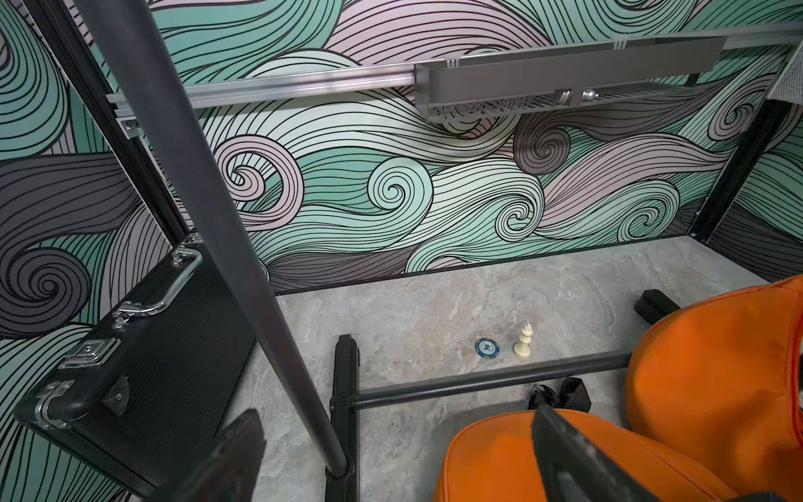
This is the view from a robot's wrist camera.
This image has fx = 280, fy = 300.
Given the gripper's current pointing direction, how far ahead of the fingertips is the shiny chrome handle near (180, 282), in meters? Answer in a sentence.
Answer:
Along the gripper's pointing direction, the shiny chrome handle near (180, 282) lies ahead of the fingertips by 0.232 m.
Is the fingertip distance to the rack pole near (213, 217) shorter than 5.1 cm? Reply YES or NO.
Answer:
NO
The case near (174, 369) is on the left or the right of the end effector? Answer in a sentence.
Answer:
In the photo, the case near (174, 369) is found to the left of the gripper.
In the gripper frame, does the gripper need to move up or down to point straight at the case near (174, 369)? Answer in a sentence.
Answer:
To aim directly at the case near (174, 369), the end effector must shift, in its own frame, down.
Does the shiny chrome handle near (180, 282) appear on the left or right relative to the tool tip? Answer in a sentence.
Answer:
To reach the shiny chrome handle near (180, 282), the hand has to go left.
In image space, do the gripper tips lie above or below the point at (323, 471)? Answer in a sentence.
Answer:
The gripper tips appear above the point at (323, 471) in the picture.
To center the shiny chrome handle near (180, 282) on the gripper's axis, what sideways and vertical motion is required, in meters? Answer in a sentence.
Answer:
The alignment correction needed for the shiny chrome handle near (180, 282) in the gripper's frame is 0.264 m to the left and 0.094 m down.
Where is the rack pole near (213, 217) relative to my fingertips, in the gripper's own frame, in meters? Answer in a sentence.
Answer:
Using the gripper's own axes, the move from the fingertips to the rack pole near (213, 217) is 0.092 m to the left, 0.040 m up and 0.073 m forward.
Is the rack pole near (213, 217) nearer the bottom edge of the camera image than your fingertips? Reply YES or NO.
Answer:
NO.
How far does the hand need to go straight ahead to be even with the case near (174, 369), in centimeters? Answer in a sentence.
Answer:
The axial distance from the jaws to the case near (174, 369) is 17.8 cm.
